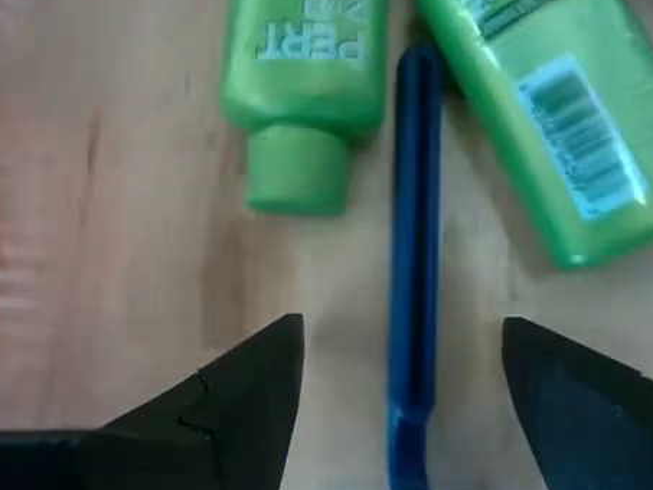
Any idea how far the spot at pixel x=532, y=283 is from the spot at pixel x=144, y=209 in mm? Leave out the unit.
101
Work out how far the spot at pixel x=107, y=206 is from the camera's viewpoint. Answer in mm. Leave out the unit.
129
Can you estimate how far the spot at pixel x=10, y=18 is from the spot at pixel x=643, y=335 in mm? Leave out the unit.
189
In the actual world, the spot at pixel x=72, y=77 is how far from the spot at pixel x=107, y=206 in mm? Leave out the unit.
39
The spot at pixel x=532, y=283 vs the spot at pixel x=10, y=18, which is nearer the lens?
spot at pixel x=532, y=283
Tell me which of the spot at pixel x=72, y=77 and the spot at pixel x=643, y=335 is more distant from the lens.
spot at pixel x=72, y=77
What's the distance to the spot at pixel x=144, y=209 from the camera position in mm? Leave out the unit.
127
